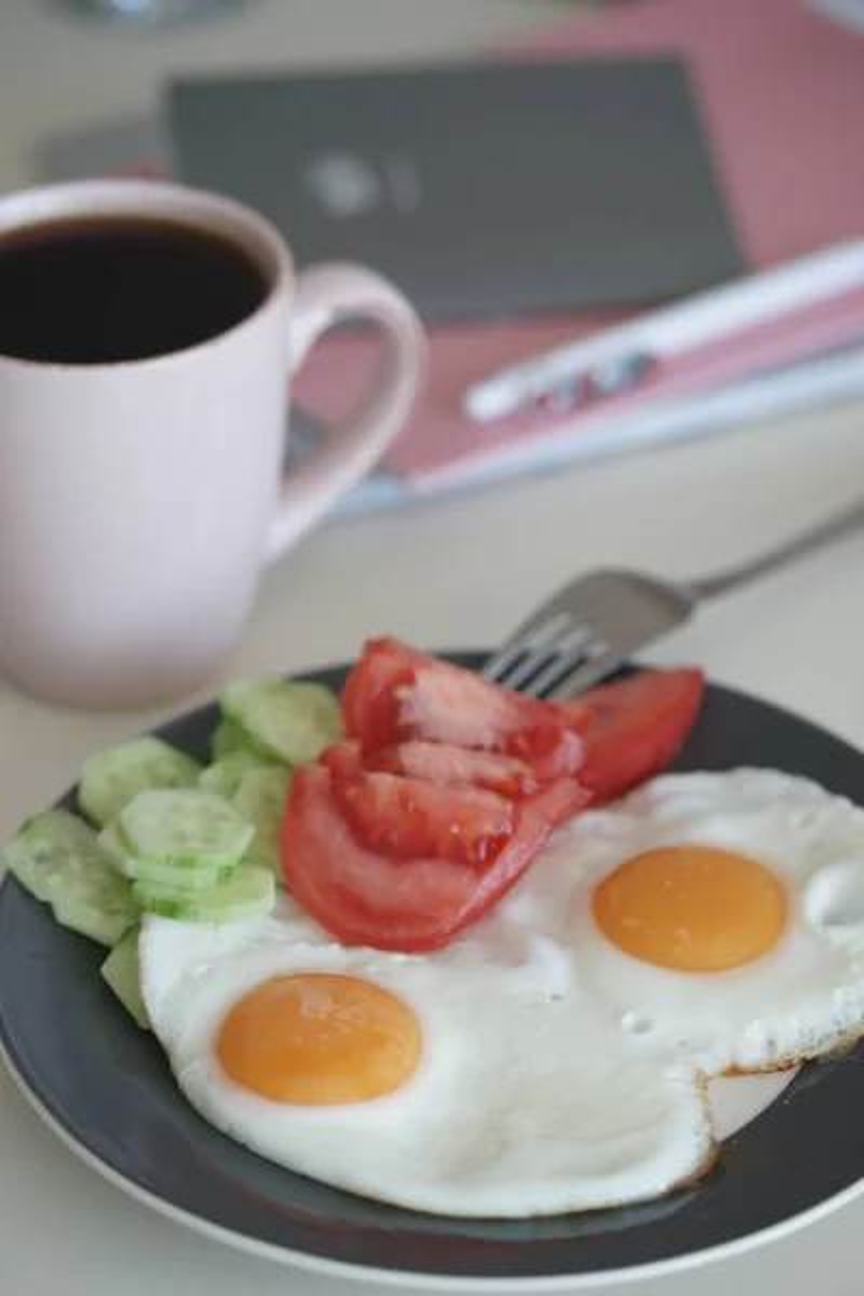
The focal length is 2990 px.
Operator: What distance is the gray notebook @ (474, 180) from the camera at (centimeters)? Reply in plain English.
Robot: From the lens, the gray notebook @ (474, 180) is about 90.3 centimeters away.
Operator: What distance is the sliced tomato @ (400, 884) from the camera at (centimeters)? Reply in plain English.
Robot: From the lens, the sliced tomato @ (400, 884) is about 61.0 centimeters away.
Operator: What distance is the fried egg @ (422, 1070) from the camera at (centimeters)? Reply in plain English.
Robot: From the lens, the fried egg @ (422, 1070) is about 57.4 centimeters away.
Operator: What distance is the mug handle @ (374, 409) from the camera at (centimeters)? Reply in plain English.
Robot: From the lens, the mug handle @ (374, 409) is about 74.2 centimeters away.
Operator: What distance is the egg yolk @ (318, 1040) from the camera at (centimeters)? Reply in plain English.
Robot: From the lens, the egg yolk @ (318, 1040) is about 57.0 centimeters away.
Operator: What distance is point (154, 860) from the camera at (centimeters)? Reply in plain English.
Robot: From the lens, point (154, 860) is about 59.9 centimeters away.
